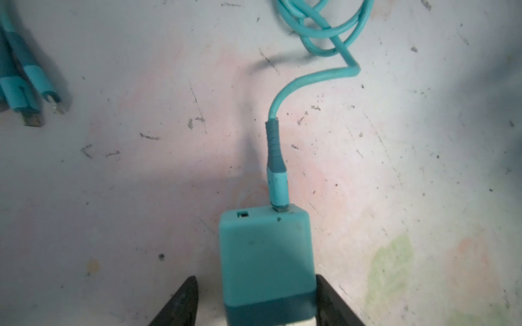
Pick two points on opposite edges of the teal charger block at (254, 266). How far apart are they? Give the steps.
Real span ≈ 3.9 cm
Opposite edges: (221, 270), (313, 261)
Apparent span = sqrt((313 - 221)^2 + (270 - 261)^2) = 92 px
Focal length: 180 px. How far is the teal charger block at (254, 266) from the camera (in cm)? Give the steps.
Distance from the camera = focal length * real span / apparent span = 180 * 3.9 / 92 = 7.6 cm
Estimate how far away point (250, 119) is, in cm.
10.5
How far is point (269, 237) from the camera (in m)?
0.076
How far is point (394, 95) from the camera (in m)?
0.119
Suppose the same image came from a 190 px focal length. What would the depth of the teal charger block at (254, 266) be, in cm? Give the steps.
Distance from the camera = focal length * real span / apparent span = 190 * 3.9 / 92 = 8.1 cm
